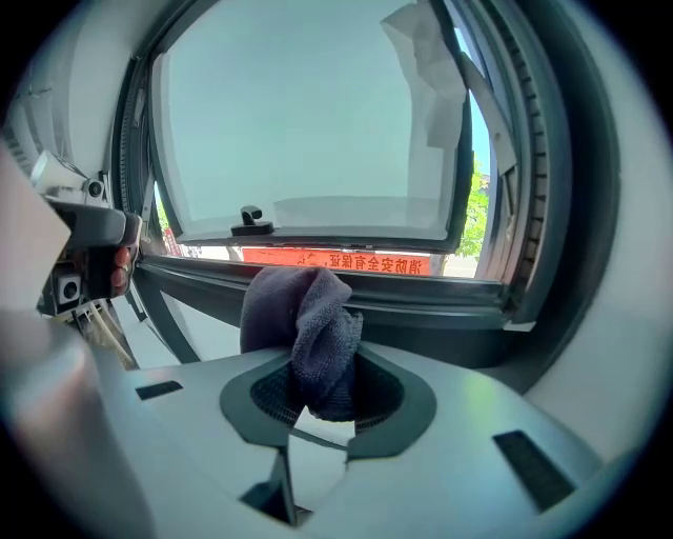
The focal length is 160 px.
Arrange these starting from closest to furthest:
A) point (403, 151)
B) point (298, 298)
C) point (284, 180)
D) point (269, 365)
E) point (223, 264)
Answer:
point (269, 365), point (298, 298), point (223, 264), point (403, 151), point (284, 180)

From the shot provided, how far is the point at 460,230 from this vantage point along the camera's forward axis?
202mm

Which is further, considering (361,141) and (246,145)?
(246,145)

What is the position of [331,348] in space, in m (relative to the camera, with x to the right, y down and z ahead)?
(-0.002, 0.045, 0.080)

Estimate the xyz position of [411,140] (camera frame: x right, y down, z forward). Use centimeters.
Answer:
(11.6, -19.1, 19.3)

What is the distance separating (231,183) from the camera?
314 mm

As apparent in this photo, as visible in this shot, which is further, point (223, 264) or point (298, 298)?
point (223, 264)

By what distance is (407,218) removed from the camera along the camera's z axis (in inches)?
10.18

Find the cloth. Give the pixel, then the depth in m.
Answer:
[306, 317], 0.085 m

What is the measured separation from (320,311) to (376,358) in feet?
0.13

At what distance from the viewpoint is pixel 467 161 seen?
151 mm

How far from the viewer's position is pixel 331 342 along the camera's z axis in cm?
8.1

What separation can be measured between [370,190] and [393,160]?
6.1 centimetres

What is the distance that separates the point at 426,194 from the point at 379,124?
0.441ft

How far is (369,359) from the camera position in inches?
2.96

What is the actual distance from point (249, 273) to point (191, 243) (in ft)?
1.42

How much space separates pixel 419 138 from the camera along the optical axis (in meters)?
0.19

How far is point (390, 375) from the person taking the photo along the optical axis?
63mm
